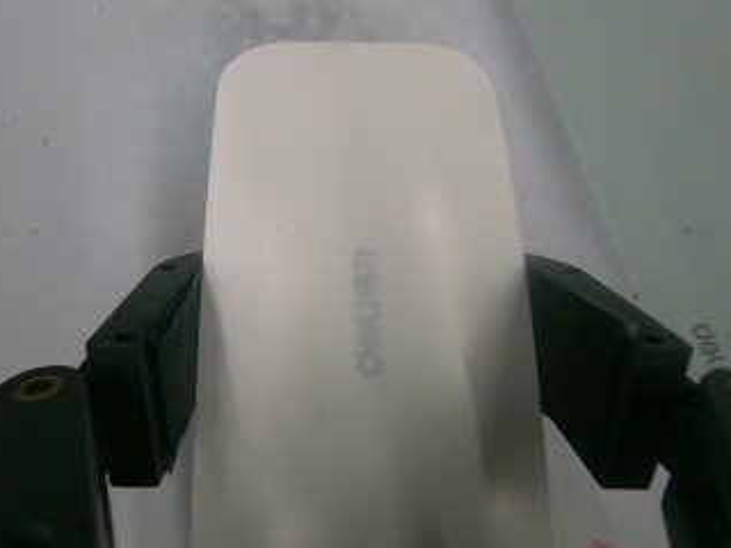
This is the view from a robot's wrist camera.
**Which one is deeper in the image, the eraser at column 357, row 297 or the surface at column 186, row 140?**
The surface at column 186, row 140

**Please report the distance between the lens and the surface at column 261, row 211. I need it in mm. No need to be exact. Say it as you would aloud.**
Ninety-one millimetres

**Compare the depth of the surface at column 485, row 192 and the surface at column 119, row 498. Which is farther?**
The surface at column 119, row 498

